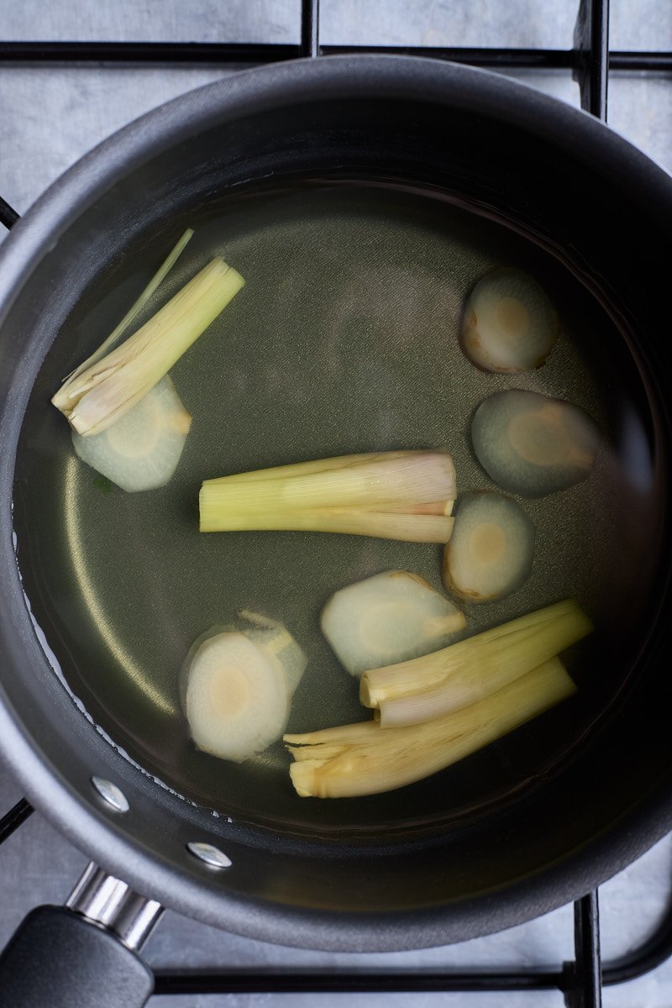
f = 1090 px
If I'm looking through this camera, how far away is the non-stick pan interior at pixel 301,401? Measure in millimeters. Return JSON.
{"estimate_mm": 267}
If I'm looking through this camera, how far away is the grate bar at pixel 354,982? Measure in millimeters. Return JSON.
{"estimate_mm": 262}
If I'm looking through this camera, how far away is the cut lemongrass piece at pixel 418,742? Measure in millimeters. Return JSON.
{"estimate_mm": 268}
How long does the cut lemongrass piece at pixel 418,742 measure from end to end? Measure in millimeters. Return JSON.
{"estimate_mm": 74}
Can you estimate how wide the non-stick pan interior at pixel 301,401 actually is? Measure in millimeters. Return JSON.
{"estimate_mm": 162}
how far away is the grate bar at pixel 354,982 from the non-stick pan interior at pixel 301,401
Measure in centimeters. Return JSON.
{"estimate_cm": 14.1}
